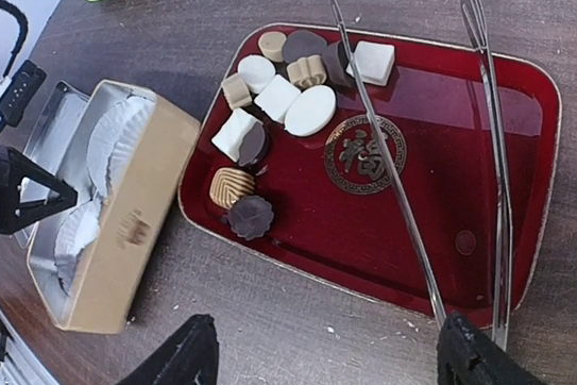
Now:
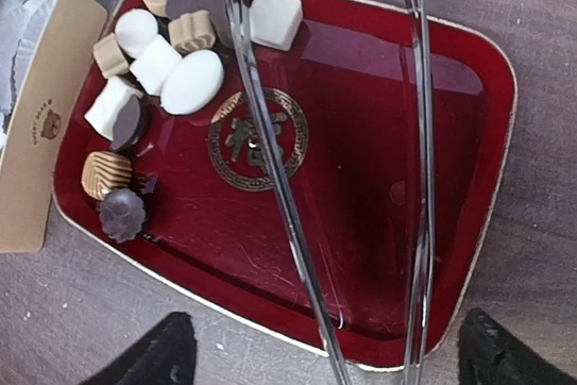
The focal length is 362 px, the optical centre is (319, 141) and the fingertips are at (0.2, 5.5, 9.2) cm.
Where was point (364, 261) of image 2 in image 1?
[453, 245]
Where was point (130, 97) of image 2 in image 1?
[254, 124]
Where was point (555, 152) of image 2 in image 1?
out of view
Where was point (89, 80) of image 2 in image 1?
[215, 111]
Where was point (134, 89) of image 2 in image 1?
[256, 119]
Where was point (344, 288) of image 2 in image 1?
[439, 267]
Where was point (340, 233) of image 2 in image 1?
[434, 224]
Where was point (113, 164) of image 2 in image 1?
[241, 177]
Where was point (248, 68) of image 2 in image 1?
[362, 95]
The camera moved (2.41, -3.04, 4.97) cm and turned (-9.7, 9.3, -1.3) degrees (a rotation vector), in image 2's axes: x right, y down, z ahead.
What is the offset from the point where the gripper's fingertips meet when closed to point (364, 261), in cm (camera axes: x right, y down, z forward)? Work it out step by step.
Same point in image 1: (453, 245)
Lens distortion: large, but it has little effect on this depth
Without the rotation = (453, 245) rotated by (9.7, -9.3, 1.3) degrees = (385, 180)
Shift in y = 180 - 261 = -81 px
Pixels from centre = 180 - 141 = 39 px
Depth = (focal length × move down - pixels from centre × move ahead) / shift = (362 × (-3.04) - 39 × 4.97) / (-81) = (-1100.48 - 193.83) / (-81) = -1294.31 / (-81) = 16.0 cm
Right of the camera ≈ 2.1 cm
Down from the camera ≈ 5.5 cm
From the fingertips = (right, down, depth) - fingertips = (2.1, 5.5, 16.0) - (0.2, 5.5, 9.2) = (1.9, 0.0, 6.8) cm
Between the fingers? no
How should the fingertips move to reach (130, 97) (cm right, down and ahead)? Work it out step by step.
Same point in image 1: (254, 124)
Lens distortion: too large to triangulate
Estimated depth ≈ 18.9 cm
Right of the camera ≈ -11.0 cm
Down from the camera ≈ -2.6 cm
From the fingertips = (right, down, depth) - fingertips = (-11.0, -2.6, 18.9) - (0.2, 5.5, 9.2) = (-11.2, -8.1, 9.7) cm
Between the fingers? no
